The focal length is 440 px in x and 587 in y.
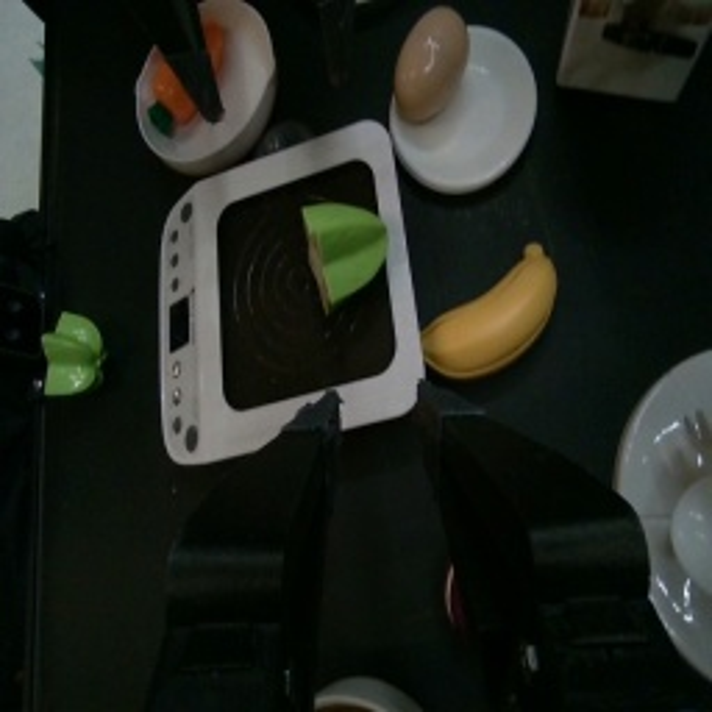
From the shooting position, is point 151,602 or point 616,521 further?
point 151,602

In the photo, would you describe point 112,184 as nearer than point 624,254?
No

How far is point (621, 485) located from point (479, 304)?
108mm

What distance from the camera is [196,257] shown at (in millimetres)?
305

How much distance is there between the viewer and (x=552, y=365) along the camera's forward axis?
26.8 centimetres

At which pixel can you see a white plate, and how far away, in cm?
(504,109), 30.0 cm

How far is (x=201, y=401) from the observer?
10.96 inches

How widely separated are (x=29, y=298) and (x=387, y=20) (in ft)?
1.097

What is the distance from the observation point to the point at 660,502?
0.232 meters

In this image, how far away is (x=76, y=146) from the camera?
399 millimetres

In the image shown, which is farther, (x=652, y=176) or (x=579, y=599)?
(x=652, y=176)

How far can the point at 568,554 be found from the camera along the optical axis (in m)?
0.071

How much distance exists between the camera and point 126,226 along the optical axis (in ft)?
1.197

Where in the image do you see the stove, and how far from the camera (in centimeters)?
[198,310], 29.4 centimeters

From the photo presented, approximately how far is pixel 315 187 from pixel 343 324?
0.257ft

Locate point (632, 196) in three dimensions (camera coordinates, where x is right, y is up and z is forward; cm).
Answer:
(17.7, 7.6, 27.9)

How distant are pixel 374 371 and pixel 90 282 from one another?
25.8 cm

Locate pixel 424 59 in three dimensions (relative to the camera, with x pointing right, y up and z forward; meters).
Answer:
(0.043, 0.145, 0.286)

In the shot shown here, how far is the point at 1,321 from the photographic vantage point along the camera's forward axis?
0.328 metres
